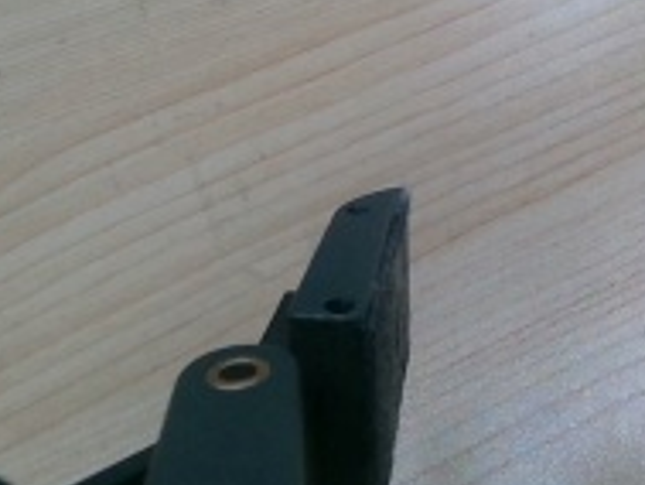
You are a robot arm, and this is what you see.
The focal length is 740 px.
**Question:** How far off is point (363, 445) from whoever took this picture? A rough figure will do. Answer in a sentence.
**Answer:** That's 3 inches.

**Question:** Guess how far point (247, 189) is from the lens. A rough figure will do. Answer in a sentence.
**Answer:** Point (247, 189) sits about 7 inches away.

**Question:** Which is further into the scene, point (312, 32) or point (117, 363)? Tell me briefly.
**Answer:** Probably point (312, 32).

**Question:** From the camera, how far is point (25, 281)? A rough figure will do. Tell me briefly.
**Answer:** Looks like 7 inches.

**Question:** How far back is point (561, 459) relative to point (336, 391), as seen by the camera? A rough figure will do. Answer in a sentence.
**Answer:** That's about 2 inches.

**Question:** Point (336, 391) from point (25, 281), distance? A rough figure will do. Answer in a sentence.
**Answer:** My estimate is 5 inches.

